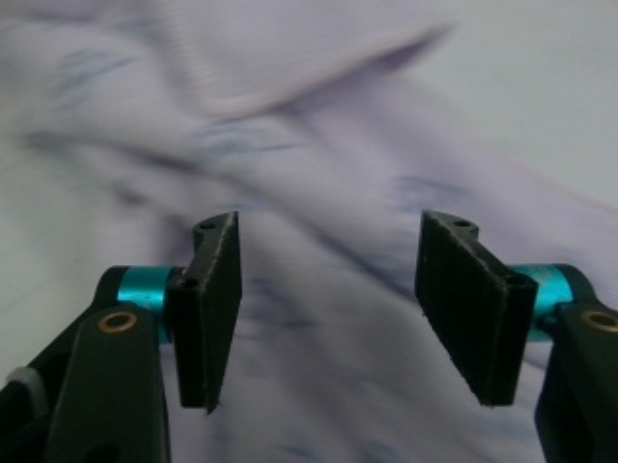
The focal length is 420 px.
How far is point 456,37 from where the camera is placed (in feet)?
0.762

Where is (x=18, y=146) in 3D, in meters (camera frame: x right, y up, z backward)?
(-0.126, 0.037, -0.175)

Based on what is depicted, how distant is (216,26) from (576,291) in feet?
0.709

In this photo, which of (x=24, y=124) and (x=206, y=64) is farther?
(x=206, y=64)

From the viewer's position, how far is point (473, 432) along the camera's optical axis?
131 millimetres

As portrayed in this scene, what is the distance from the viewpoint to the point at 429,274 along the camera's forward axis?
99mm

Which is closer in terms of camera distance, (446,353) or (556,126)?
(446,353)

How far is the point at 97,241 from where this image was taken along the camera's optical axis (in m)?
0.154

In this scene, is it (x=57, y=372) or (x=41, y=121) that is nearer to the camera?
(x=57, y=372)

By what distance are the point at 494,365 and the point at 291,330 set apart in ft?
0.260

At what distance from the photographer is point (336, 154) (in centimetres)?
18.4

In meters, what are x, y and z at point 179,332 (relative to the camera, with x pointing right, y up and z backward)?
(-0.023, -0.017, -0.072)

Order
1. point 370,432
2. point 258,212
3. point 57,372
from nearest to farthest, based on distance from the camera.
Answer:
1. point 57,372
2. point 370,432
3. point 258,212

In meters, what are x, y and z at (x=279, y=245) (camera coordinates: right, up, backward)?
(-0.011, -0.005, -0.159)

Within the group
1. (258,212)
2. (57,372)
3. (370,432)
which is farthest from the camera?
(258,212)

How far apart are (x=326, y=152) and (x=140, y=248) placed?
87 millimetres

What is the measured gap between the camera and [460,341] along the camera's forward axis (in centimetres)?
8.3

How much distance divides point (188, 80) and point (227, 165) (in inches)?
2.28

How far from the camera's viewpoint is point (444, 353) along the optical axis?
5.61 inches

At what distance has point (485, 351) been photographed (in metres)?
0.075

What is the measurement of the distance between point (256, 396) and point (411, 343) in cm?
5.4

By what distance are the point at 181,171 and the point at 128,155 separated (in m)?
0.025

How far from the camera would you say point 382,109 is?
7.86 inches
